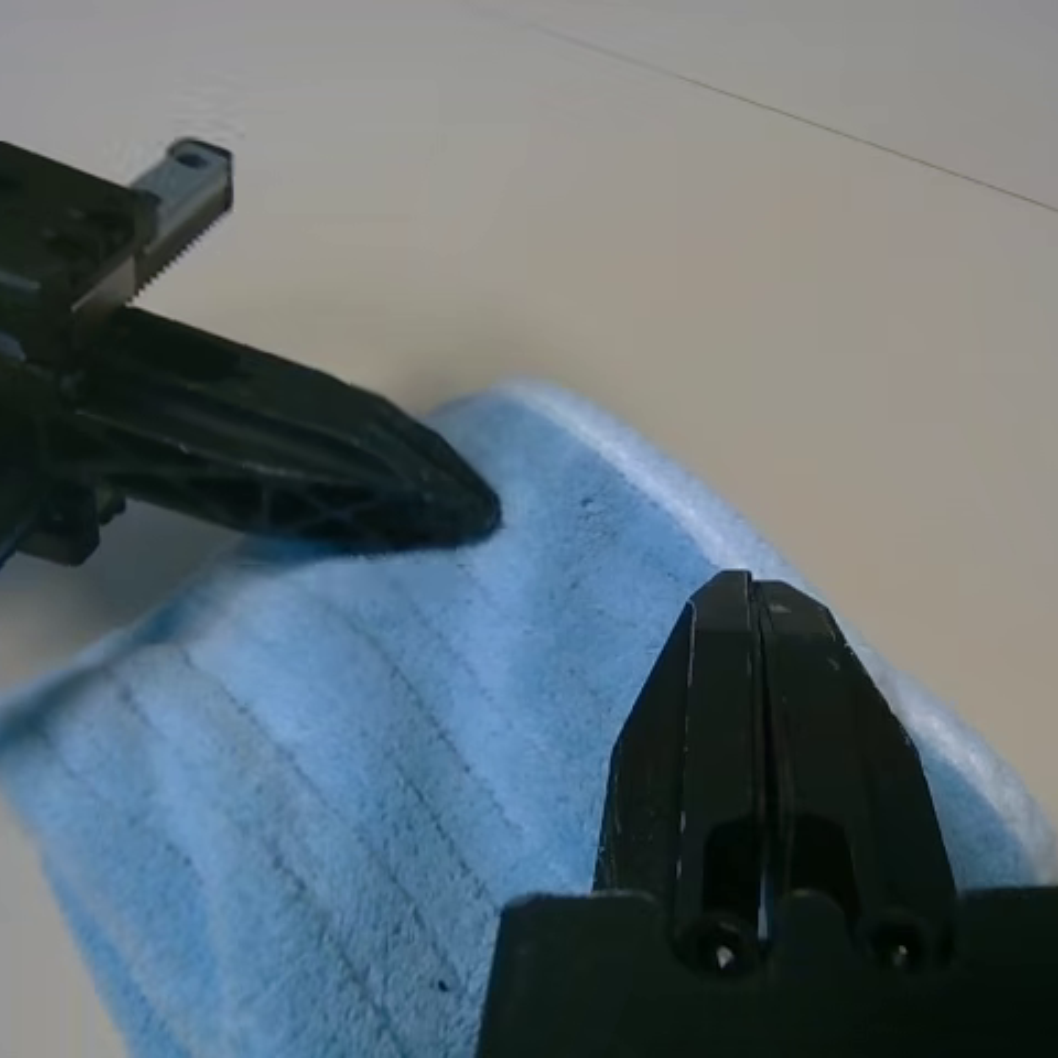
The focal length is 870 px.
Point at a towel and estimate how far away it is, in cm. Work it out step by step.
Location: (287, 792)
Opposite edges: (90, 971), (756, 535)
Span in pixels = sqrt((756 - 90)^2 + (971 - 535)^2) = 796 px
Physical span: about 14.1 cm
Distance from the camera = focal length * physical span / span in pixels = 870 * 14.1 / 796 = 15.4 cm
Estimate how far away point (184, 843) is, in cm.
14.3
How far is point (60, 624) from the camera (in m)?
0.20
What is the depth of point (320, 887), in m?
0.14
